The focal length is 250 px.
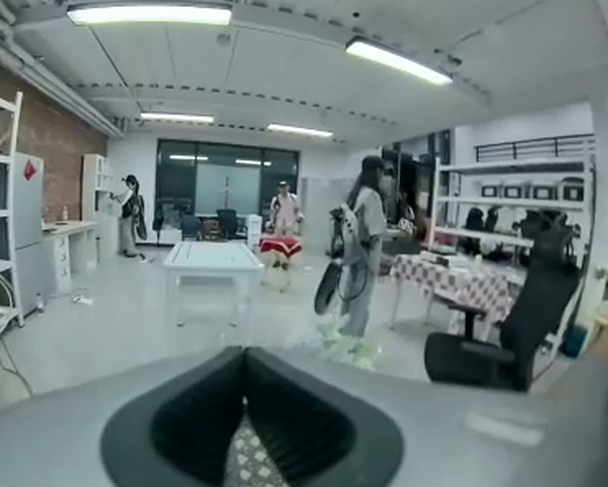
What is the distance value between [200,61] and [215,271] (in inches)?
104.72

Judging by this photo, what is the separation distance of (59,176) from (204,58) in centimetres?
277.1

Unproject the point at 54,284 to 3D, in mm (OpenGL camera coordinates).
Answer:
(-2750, -539, -1884)

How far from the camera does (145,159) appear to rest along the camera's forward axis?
4066 mm

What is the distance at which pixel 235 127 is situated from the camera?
4416 mm

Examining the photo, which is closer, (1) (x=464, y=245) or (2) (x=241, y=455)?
(2) (x=241, y=455)

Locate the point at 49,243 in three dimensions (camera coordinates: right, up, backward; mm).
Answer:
(-2704, -52, -1782)

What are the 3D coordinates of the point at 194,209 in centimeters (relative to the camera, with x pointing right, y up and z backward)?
(-217.5, 68.7, -455.8)

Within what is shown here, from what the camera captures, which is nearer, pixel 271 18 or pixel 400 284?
pixel 271 18

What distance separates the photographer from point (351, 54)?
2369mm

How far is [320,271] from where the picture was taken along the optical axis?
4.506 meters

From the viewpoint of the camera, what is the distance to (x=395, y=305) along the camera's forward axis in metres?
2.521

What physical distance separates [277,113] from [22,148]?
3808 millimetres

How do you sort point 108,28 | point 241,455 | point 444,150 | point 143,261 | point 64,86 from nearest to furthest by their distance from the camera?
point 241,455
point 108,28
point 64,86
point 143,261
point 444,150

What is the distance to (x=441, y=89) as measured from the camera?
2909 millimetres

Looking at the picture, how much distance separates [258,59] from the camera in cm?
245.2

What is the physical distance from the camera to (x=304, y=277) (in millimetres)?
4019

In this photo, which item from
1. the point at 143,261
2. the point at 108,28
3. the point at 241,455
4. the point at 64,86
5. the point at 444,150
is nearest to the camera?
the point at 241,455

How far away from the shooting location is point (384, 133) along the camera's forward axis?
4685mm

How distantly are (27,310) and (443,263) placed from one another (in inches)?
145.58

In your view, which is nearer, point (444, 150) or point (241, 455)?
point (241, 455)

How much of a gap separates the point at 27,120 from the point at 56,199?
51.36 inches

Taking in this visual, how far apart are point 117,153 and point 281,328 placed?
4.636 m
